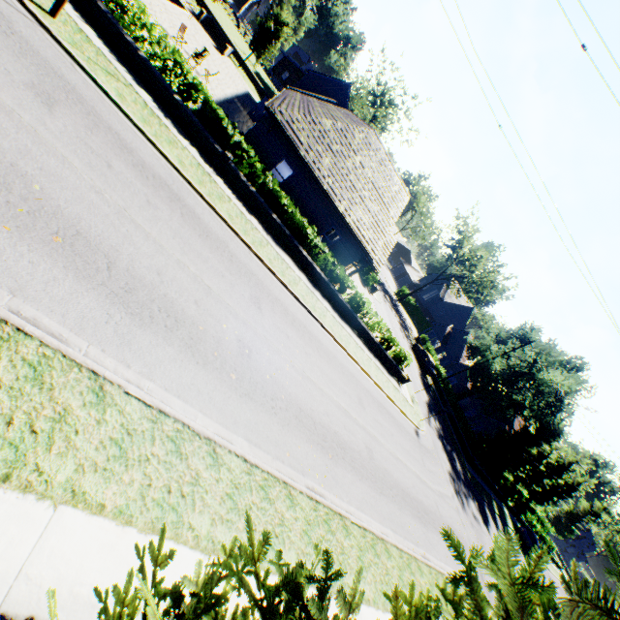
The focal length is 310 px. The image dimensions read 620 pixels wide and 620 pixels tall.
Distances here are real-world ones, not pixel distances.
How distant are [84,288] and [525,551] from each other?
5094cm

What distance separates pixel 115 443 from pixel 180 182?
31.6 feet

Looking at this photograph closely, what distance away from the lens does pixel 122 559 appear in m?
4.50

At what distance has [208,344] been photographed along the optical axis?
8453mm

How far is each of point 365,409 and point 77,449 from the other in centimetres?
1324

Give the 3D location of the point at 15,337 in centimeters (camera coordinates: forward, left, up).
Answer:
(474, 451, -42)

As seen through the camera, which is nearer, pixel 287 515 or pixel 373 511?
pixel 287 515

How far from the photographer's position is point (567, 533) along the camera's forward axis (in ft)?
229

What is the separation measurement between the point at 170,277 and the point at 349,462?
9105 millimetres

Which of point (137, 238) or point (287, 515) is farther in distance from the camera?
point (137, 238)

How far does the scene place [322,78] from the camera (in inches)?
1935

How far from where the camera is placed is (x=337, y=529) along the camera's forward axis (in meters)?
8.96

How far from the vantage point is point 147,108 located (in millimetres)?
12117

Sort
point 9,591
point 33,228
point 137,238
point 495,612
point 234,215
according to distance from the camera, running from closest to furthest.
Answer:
point 495,612 < point 9,591 < point 33,228 < point 137,238 < point 234,215

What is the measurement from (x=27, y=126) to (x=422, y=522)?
65.9 feet

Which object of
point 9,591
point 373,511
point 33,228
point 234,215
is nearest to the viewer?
point 9,591

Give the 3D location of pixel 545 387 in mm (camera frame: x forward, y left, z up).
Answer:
(33562, -25539, -8338)

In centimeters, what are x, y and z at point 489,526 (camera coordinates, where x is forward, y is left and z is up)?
(2659, -1542, -1857)

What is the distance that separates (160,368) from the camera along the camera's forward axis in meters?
6.79

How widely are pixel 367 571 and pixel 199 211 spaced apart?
42.9ft

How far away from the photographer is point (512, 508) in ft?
132

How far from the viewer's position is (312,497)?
28.6 ft

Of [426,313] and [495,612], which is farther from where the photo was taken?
[426,313]
